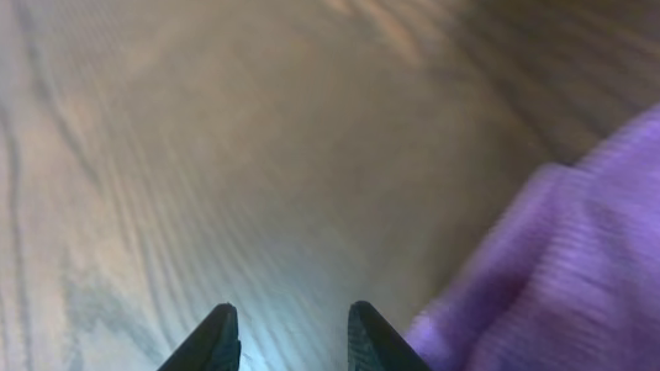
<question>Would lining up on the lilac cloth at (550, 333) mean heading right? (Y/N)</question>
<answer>Y</answer>
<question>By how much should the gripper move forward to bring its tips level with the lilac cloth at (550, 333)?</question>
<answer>Around 1.2 inches forward.</answer>
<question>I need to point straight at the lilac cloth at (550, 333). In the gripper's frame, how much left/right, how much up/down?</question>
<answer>The gripper should go 3.5 inches right and 1.2 inches down.</answer>
